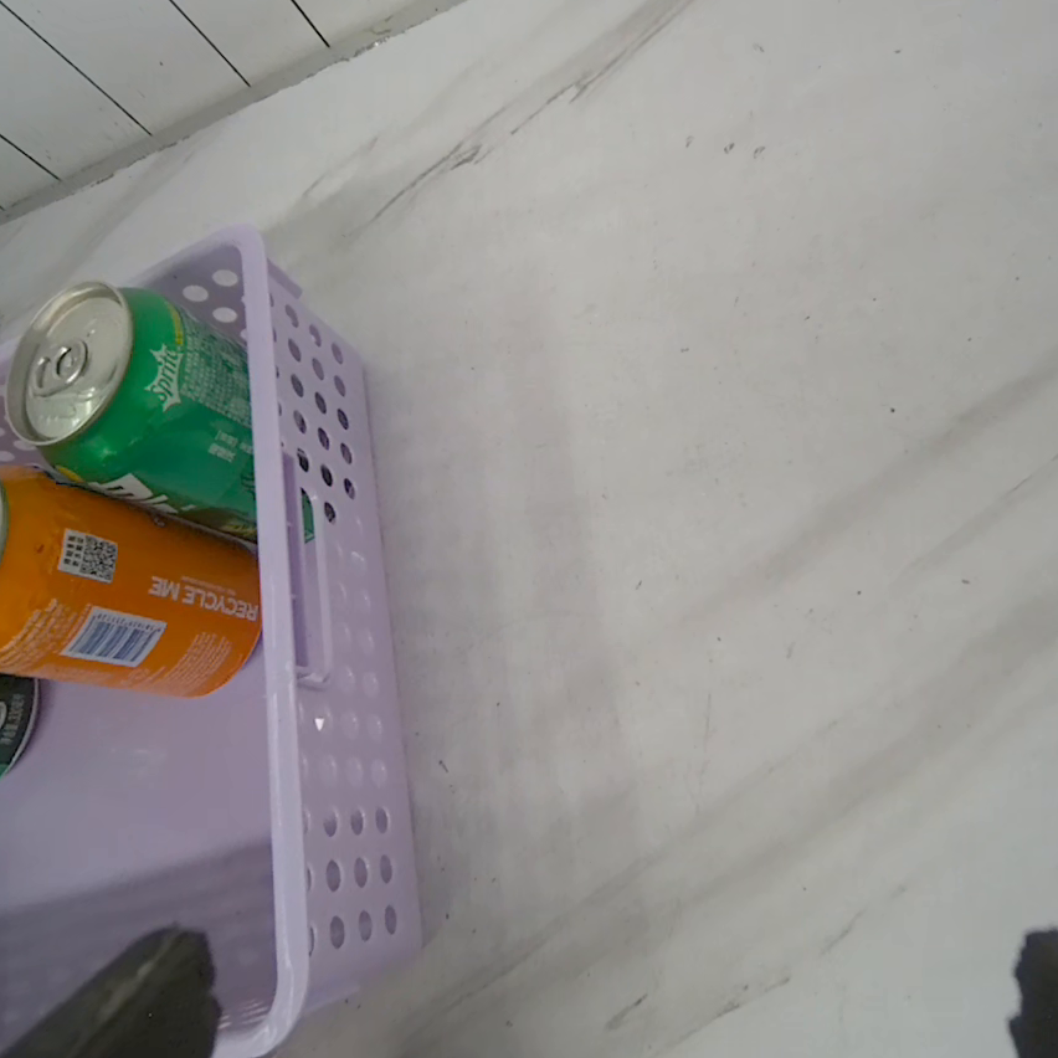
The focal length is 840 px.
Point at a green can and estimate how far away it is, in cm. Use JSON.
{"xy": [127, 379], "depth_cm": 26.5}
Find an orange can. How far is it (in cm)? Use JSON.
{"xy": [44, 580], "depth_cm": 26.6}
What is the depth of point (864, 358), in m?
0.299
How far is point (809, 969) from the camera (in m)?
0.251
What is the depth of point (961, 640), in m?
0.262
